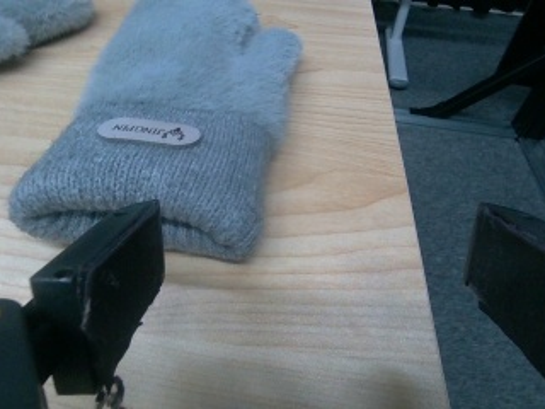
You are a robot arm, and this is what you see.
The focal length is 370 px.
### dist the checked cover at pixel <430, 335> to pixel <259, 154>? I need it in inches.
This image doesn't seem to have a checked cover in it.

### camera distance: the cuff at pixel <155, 179> less than pixel <319, 249>? Write 1 for yes and 0 for no.
1

### Where in the image can you see the small pale label?
<149, 132>

### What's the distance to pixel <16, 60> from the camera position? I need it in inches.
9.1 inches, roughly.

